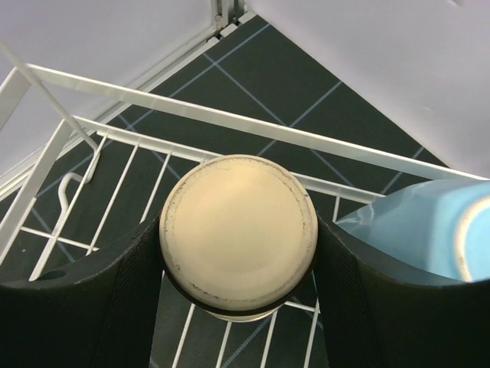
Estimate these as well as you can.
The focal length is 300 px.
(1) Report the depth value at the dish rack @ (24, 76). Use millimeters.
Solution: 174 mm, roughly.
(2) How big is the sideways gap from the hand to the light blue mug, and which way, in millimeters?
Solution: Roughly 68 mm right for the light blue mug.
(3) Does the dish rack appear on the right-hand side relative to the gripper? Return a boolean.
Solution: false
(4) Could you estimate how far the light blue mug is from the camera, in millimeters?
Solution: About 105 mm from the camera.
